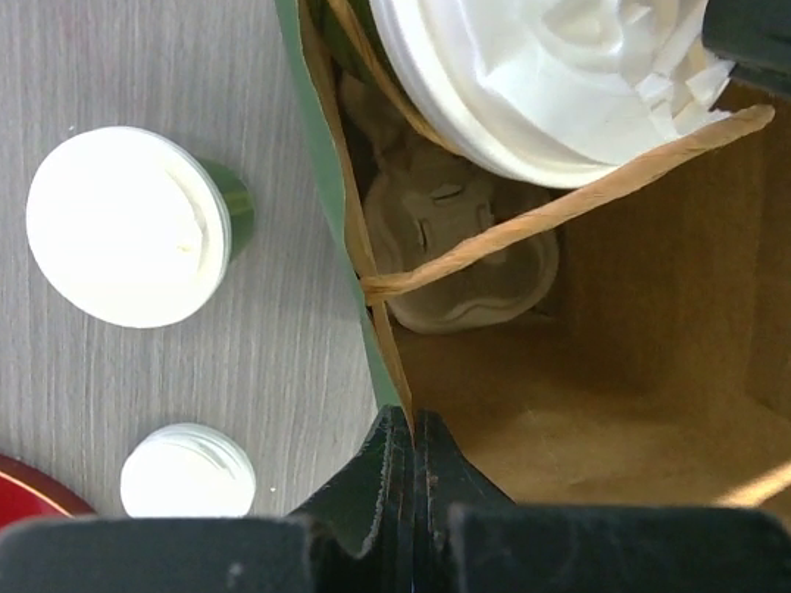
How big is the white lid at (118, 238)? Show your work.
Actual size: about 8.7 cm
Edges: (72, 301), (184, 151)
Apparent size = sqrt((184 - 72)^2 + (301 - 151)^2) = 187 px
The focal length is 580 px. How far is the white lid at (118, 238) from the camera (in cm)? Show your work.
Distance = focal length * actual size / apparent size = 580 * 8.7 / 187 = 27.0 cm
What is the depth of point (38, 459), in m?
0.419
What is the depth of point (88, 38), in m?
0.333
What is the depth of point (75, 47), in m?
0.335
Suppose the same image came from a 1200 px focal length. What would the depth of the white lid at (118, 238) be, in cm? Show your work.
Distance = focal length * actual size / apparent size = 1200 * 8.7 / 187 = 55.8 cm
